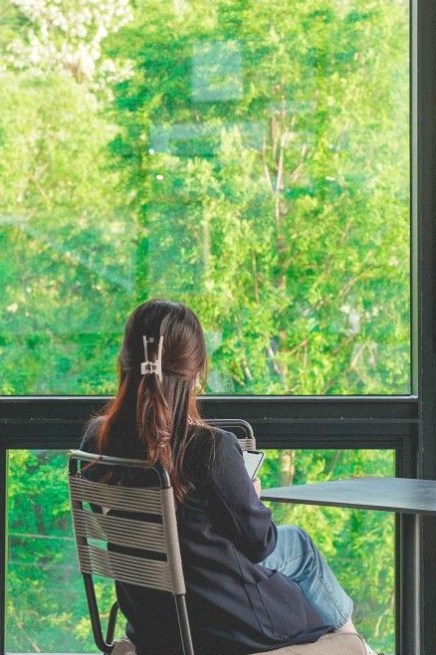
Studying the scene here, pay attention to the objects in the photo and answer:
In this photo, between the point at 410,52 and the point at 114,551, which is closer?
the point at 114,551

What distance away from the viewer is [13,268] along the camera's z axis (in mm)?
4069

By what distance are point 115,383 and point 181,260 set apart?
1.54 ft

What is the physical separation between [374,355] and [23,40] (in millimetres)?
1583

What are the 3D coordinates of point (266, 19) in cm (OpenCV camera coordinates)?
(16, -104, 408)

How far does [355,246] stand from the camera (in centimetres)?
408

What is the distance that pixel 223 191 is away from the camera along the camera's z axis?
4.08m

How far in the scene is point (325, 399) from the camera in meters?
4.00

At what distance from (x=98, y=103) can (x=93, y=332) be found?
30.4 inches

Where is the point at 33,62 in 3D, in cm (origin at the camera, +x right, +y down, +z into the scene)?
(-62, -89, 406)

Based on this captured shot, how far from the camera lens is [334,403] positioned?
4003 millimetres

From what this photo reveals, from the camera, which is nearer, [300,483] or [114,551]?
[114,551]

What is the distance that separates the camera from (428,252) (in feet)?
13.1

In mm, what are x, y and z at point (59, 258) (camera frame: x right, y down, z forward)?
(-533, -232, 4070)

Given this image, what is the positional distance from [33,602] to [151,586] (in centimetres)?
165

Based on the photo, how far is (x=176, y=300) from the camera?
4.11m

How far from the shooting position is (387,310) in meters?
4.07

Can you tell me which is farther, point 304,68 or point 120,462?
point 304,68

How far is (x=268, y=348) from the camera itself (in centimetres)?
407

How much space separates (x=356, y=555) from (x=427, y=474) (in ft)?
1.19

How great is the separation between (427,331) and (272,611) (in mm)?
1623
